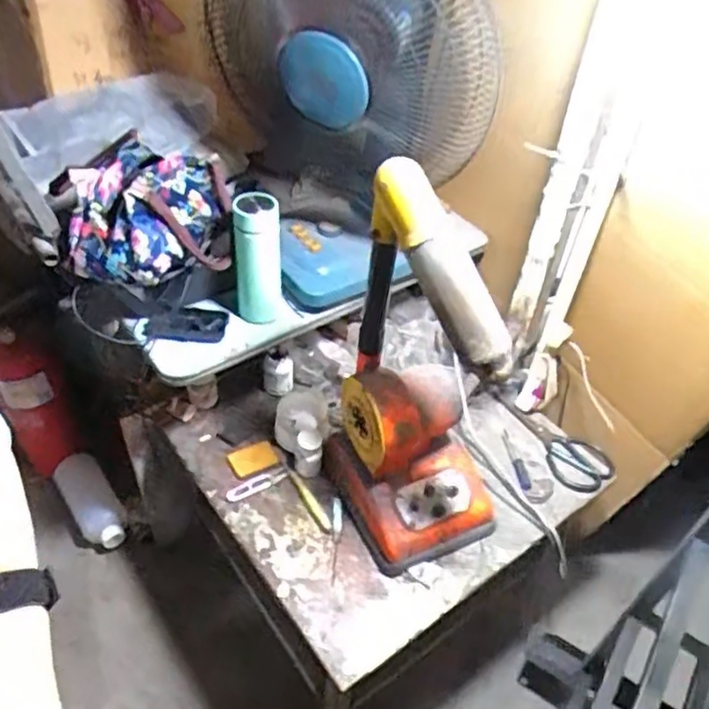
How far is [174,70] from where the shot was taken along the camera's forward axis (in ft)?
3.54

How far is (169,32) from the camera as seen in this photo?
1.04 m

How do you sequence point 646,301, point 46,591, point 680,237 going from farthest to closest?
point 646,301
point 680,237
point 46,591

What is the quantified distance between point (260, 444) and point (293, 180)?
452 mm

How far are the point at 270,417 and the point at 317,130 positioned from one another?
0.48 meters

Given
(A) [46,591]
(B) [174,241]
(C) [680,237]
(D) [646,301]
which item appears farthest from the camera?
(D) [646,301]

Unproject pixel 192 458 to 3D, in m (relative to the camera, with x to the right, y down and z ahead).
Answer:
(-0.258, 0.166, 1.035)

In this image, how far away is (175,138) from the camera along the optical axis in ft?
3.46

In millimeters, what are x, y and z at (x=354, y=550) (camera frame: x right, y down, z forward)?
(1, 288, 954)

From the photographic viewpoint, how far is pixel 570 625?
4.417 ft

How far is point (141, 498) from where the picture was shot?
4.263 ft

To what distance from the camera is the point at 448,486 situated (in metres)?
0.94

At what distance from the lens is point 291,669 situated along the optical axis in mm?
1185

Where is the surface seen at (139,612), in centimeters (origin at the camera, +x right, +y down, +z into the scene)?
(-41.1, 49.3, 123.7)

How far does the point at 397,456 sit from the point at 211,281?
0.39m

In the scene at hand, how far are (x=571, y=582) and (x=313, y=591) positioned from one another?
2.263 feet

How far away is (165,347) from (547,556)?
31.73 inches

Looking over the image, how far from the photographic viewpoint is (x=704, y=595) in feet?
2.66

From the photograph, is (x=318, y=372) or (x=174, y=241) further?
(x=318, y=372)

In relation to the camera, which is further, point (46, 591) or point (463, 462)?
point (463, 462)

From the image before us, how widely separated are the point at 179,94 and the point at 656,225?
2.570 feet

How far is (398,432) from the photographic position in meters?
0.88

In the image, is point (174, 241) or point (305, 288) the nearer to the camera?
point (174, 241)
